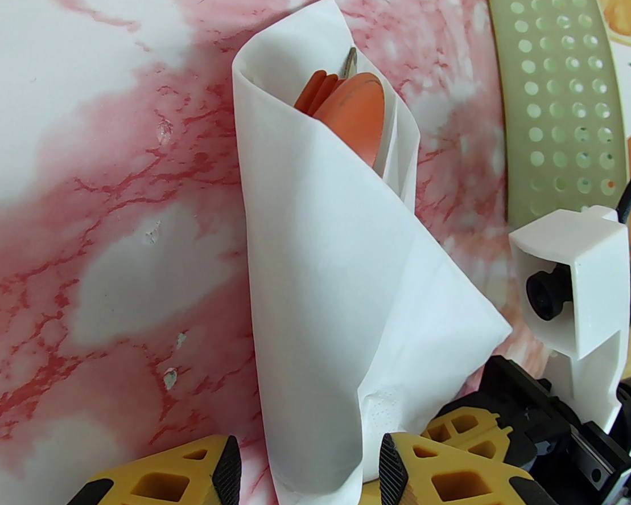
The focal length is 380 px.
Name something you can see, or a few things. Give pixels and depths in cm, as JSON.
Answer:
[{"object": "red-orange spoon bowl", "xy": [355, 113], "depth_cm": 7.7}, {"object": "paper napkin", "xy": [319, 286], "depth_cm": 7.1}]

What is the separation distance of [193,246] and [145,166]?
0.020m

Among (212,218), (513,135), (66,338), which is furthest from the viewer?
(513,135)

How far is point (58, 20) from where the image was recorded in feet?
0.167

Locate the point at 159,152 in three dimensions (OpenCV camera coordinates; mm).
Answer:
(-32, -21, 73)

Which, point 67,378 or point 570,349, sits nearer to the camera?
point 67,378

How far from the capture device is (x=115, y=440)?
0.228 feet

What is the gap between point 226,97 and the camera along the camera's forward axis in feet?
0.270

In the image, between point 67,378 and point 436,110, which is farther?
point 436,110

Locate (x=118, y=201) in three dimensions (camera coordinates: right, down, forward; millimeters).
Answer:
(-39, -10, 68)

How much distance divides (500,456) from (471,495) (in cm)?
5.7

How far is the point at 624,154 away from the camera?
151mm

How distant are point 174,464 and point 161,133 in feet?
0.231

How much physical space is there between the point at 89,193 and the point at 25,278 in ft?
0.068

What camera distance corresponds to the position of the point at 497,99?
0.206 metres

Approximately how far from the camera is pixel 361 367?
0.078 m

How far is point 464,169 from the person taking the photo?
173 millimetres

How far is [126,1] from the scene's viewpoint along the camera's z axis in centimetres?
6.0
